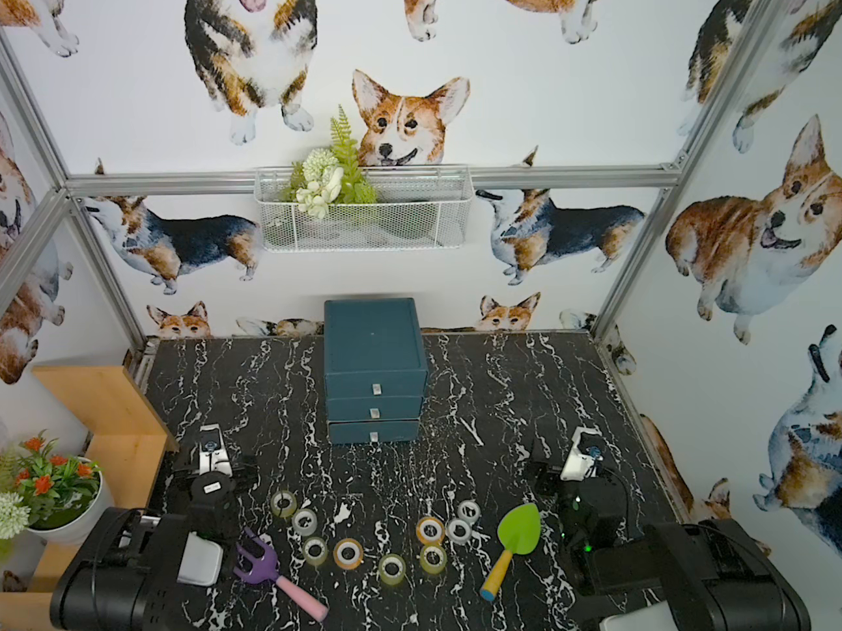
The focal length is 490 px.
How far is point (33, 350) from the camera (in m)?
0.853
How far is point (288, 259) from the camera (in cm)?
111.5
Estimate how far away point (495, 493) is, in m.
0.963
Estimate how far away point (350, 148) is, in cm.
78.1
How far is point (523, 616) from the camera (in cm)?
81.7
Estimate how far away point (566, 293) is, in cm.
119.7
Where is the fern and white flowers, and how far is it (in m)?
(322, 178), 0.807 m
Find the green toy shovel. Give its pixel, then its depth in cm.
(519, 530), 91.6 cm
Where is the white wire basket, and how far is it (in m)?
(415, 209), 0.862 m
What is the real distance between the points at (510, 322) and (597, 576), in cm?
73.4
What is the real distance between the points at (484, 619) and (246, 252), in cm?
86.8
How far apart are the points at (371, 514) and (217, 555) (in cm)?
34.0
